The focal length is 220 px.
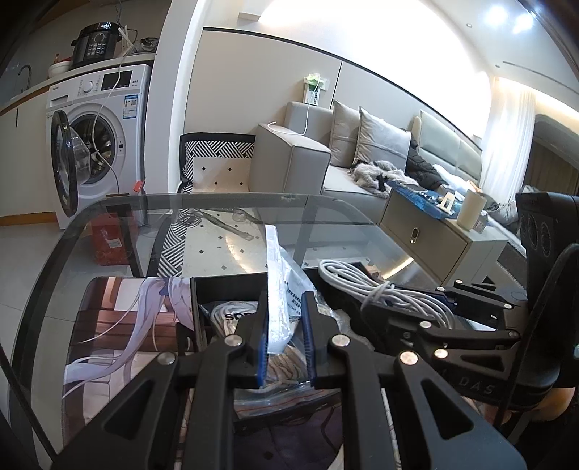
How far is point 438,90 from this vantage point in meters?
1.59

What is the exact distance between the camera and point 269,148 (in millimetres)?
1116

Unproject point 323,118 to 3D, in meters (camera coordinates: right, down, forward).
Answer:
(0.252, -0.864, 1.393)

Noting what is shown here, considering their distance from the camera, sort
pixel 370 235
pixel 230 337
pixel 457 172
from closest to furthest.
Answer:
pixel 230 337
pixel 370 235
pixel 457 172

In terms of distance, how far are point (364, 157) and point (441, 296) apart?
1.33 meters

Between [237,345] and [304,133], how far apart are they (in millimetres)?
1551

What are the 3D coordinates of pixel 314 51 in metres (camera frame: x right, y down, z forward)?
(0.194, -1.379, 1.180)

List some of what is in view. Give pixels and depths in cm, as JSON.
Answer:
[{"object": "white plastic packet", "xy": [280, 289], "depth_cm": 10.2}, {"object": "printed mat", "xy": [123, 325], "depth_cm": 17.8}]

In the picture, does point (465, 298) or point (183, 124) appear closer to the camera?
point (465, 298)

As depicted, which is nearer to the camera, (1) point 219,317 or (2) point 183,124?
(1) point 219,317

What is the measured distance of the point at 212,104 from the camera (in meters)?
1.24

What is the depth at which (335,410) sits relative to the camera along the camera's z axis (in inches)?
6.23

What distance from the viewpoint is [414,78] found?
1.47 metres

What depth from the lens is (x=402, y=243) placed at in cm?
81.5

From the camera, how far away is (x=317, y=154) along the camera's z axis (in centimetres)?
86.5

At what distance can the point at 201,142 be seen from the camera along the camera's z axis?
1344mm

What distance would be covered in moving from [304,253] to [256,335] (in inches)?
11.87

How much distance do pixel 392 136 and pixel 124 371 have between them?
1647mm
